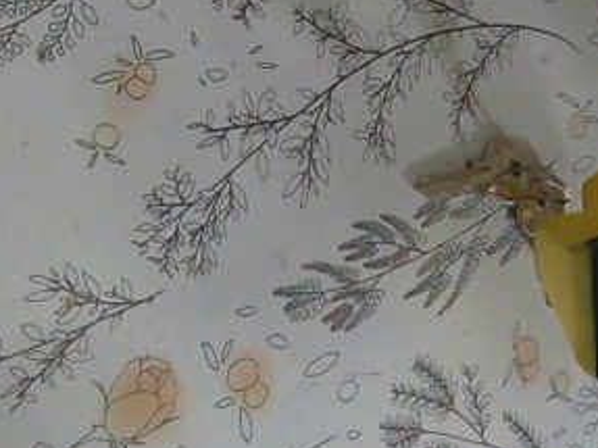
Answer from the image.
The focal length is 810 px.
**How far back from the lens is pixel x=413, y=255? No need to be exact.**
0.22 m

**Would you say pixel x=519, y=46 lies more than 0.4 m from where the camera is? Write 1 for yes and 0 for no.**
0

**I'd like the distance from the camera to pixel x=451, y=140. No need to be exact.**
0.23 m

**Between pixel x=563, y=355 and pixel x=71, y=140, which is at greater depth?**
pixel x=563, y=355

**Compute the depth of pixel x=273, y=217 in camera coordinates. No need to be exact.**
0.20 m

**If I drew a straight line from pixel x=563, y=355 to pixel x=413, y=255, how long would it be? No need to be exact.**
0.07 m

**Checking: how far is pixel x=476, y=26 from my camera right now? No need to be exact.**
0.23 m

